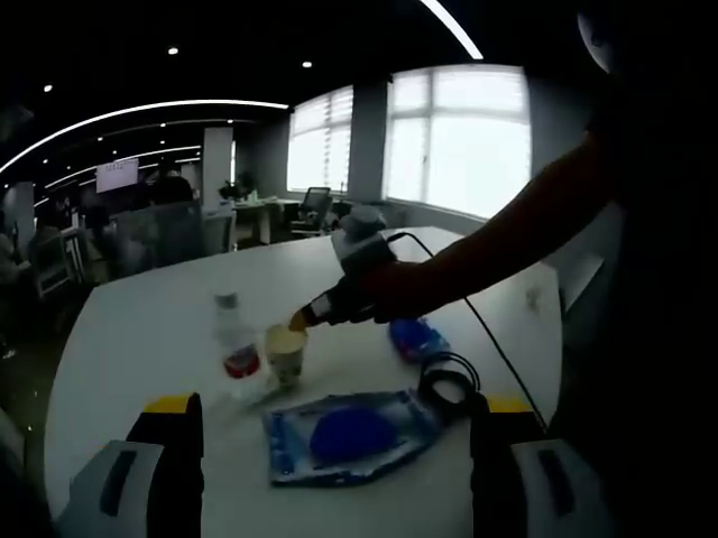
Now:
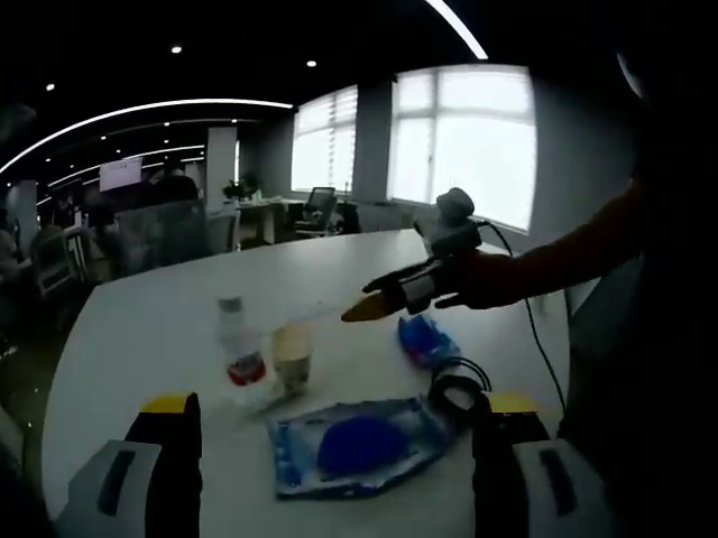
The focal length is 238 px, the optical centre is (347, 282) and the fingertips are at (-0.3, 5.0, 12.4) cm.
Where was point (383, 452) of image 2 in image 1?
[373, 442]
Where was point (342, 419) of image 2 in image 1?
[334, 410]
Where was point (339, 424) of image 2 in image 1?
[330, 415]
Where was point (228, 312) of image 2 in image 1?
[224, 308]
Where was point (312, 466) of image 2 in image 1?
[305, 455]
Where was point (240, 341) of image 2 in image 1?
[236, 335]
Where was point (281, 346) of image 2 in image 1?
[274, 340]
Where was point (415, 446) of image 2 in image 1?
[404, 437]
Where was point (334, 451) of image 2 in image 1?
[326, 440]
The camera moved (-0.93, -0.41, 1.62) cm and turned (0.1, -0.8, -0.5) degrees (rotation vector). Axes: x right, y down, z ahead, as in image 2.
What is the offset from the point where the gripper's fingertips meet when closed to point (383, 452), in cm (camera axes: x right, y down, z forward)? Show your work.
In image 1: (373, 442)
Lens distortion: too large to triangulate
Depth ~ 22.7 cm
Right of the camera ~ 4.2 cm
Down from the camera ~ 20.0 cm
From the fingertips = (right, down, depth) - fingertips = (4.2, 20.0, 22.7) - (-0.3, 5.0, 12.4) = (4.5, 15.0, 10.3) cm
Between the fingers? no
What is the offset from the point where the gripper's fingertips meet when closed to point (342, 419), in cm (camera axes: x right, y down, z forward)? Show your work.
In image 1: (334, 410)
Lens distortion: too large to triangulate
Depth ~ 27.1 cm
Right of the camera ~ -0.6 cm
Down from the camera ~ 17.7 cm
From the fingertips = (right, down, depth) - fingertips = (-0.6, 17.7, 27.1) - (-0.3, 5.0, 12.4) = (-0.3, 12.7, 14.7) cm
Between the fingers? no
